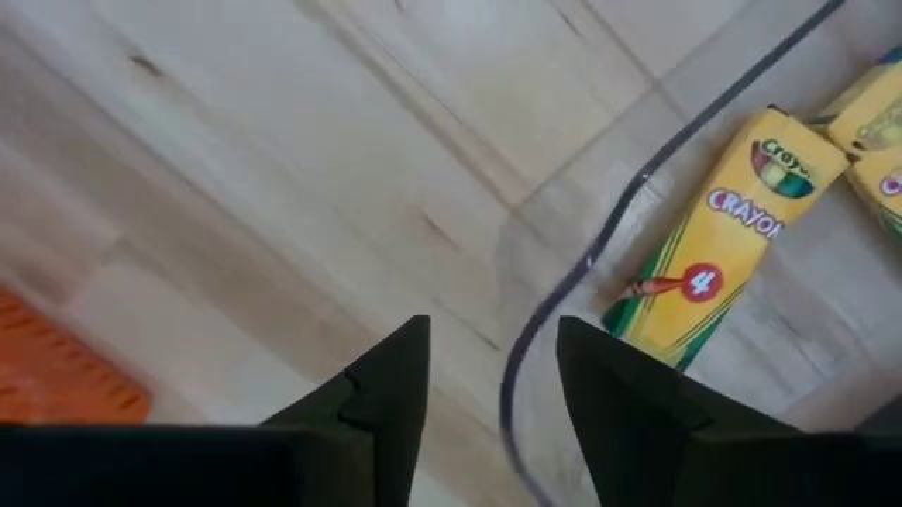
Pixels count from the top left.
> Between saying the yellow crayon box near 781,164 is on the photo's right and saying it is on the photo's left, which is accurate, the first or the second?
the first
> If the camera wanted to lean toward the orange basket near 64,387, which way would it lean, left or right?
left
